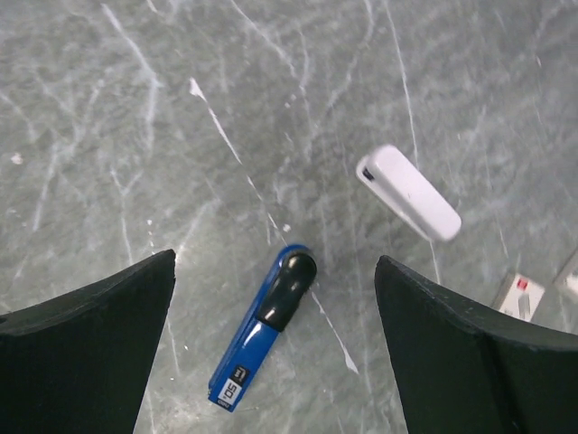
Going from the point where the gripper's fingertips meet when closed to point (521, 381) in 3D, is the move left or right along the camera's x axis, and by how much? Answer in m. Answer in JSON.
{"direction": "right", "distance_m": 0.043}

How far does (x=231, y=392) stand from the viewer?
28.3 centimetres

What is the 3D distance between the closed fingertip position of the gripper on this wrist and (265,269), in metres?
0.185

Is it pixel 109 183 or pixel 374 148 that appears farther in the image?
pixel 374 148

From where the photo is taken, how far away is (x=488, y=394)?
0.065 meters

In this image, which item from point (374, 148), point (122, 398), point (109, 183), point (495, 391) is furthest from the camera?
point (374, 148)

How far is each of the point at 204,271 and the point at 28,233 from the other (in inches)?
6.40

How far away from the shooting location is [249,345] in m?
0.280

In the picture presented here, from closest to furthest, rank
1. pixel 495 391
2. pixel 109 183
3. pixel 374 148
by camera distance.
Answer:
1. pixel 495 391
2. pixel 109 183
3. pixel 374 148

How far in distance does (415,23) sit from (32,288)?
0.456 metres

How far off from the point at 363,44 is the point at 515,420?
1.222 ft

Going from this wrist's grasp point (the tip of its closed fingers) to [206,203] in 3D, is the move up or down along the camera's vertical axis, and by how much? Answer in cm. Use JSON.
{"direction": "up", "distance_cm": 3.2}

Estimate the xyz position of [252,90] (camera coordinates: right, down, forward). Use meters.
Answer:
(-0.035, -0.127, 0.348)

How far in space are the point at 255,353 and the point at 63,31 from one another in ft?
1.152

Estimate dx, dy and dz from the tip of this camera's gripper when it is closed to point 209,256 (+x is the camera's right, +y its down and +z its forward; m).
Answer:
(-0.067, 0.017, 0.179)

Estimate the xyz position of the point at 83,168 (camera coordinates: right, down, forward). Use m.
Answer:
(-0.190, -0.047, 0.327)

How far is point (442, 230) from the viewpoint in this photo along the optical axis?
31.0cm

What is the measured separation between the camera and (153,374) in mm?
314

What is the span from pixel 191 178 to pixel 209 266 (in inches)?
3.33

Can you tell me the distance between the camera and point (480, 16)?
378 mm

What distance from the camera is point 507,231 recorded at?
0.355m

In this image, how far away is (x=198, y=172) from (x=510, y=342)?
308 mm

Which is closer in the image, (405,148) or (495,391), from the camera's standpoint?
(495,391)

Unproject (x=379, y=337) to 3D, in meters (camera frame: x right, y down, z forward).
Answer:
(0.087, 0.112, 0.334)

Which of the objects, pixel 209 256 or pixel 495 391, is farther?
pixel 209 256

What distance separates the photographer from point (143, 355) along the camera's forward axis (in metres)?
0.118

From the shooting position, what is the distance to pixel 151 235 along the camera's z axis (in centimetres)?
32.6
